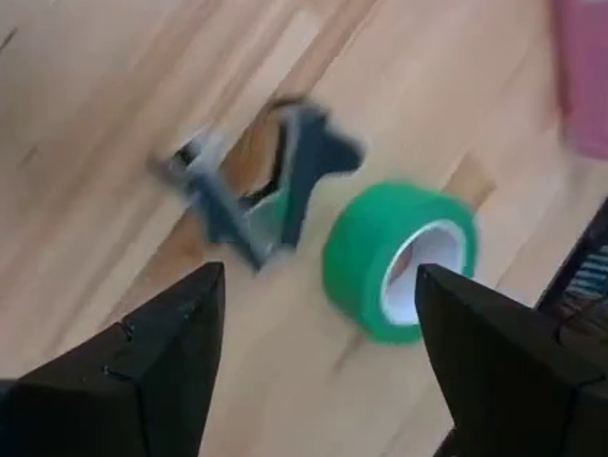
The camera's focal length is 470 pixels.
Q1. Does the dark staple remover at (x=265, y=194) sit on the left-hand side of the gripper in this picture?
Options: Yes | No
A1. Yes

Q2. How far does the hand have to reach forward to get level with the dark staple remover at (x=265, y=194)? A rough figure will do.
A2. 4 centimeters

Q3. In which lateral direction, left or right, does the green tape roll at (x=399, y=256) sit relative to the gripper?
Options: right | left
A3. right

Q4. How far must you still advance to be level with the green tape roll at (x=399, y=256)?
Options: 5 centimeters | 7 centimeters | 3 centimeters | 2 centimeters
A4. 7 centimeters

